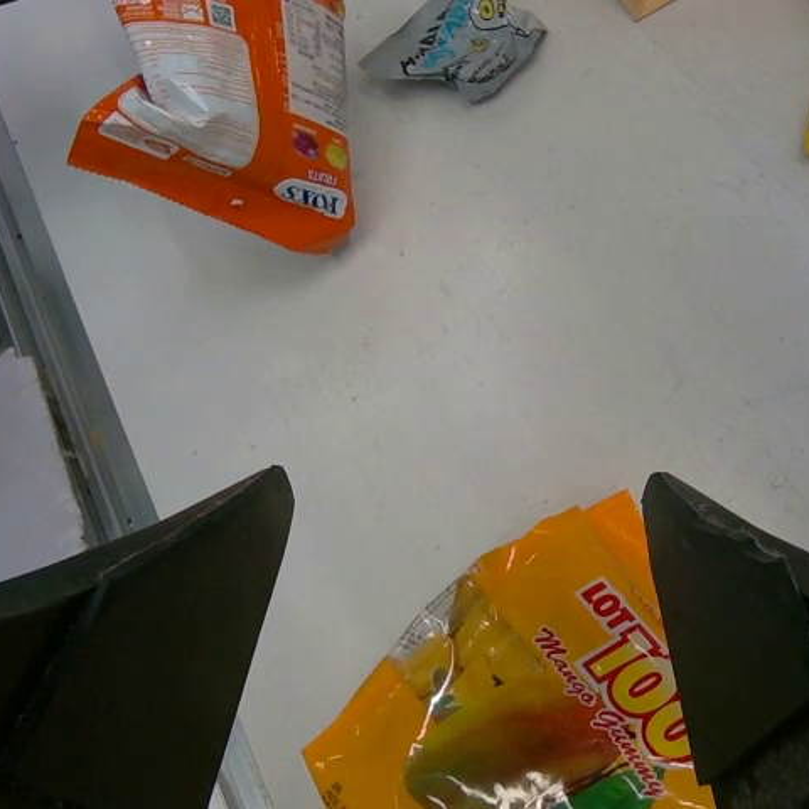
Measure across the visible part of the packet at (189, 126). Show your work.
Real size: about 12.6 cm
Edges: (80, 126), (344, 126)
Apparent size = 344 - 80 = 264 px
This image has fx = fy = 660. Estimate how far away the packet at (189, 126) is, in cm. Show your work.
Depth = focal length * real size / apparent size = 660 * 12.6 / 264 = 31.5 cm
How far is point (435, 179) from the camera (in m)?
0.391
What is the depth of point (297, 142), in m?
0.330
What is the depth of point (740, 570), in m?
0.094
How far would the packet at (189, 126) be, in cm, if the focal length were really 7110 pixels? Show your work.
Depth = focal length * real size / apparent size = 7110 * 12.6 / 264 = 339.3 cm
